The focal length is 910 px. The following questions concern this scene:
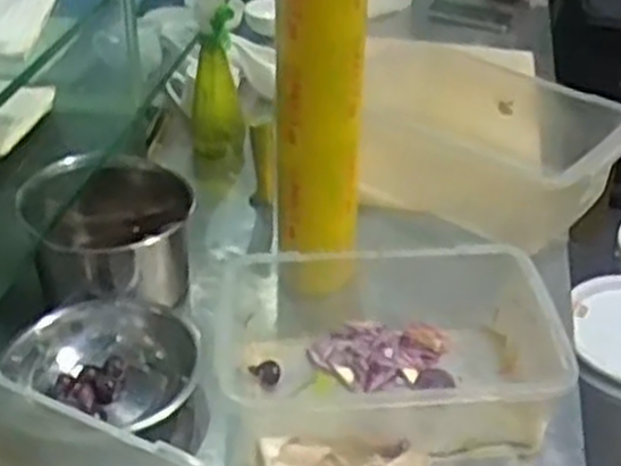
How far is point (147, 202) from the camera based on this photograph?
40.62 inches

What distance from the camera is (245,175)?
1213 millimetres

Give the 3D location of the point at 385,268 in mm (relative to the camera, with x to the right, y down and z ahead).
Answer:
(77, 36, 925)

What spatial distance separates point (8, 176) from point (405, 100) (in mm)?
525

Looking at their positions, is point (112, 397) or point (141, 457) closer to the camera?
point (141, 457)

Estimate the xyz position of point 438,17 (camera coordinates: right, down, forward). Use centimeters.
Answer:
(23.5, -39.3, 164.0)

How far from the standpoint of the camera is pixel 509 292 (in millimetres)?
852

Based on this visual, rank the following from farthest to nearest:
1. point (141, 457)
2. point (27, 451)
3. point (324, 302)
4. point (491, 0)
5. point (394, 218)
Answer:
point (491, 0)
point (394, 218)
point (324, 302)
point (27, 451)
point (141, 457)

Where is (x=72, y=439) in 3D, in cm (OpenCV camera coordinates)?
(-19.5, 16.9, 76.8)

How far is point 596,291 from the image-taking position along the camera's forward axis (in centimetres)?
162.3

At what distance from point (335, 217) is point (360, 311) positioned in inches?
4.18

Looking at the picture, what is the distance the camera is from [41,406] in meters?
0.756

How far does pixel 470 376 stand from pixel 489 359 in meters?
0.038

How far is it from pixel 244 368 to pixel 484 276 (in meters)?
0.258

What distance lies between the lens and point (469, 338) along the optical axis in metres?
0.932

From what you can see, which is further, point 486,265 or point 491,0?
point 491,0

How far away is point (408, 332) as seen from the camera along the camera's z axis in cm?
93.2

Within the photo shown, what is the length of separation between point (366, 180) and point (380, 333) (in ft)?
0.746

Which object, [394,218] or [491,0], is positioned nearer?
[394,218]

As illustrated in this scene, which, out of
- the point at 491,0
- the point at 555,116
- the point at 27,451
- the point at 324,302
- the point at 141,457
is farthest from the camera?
the point at 491,0

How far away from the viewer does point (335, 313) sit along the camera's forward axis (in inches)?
38.41

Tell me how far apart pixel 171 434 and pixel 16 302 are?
0.319m

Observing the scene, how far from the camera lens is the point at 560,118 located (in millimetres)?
1209
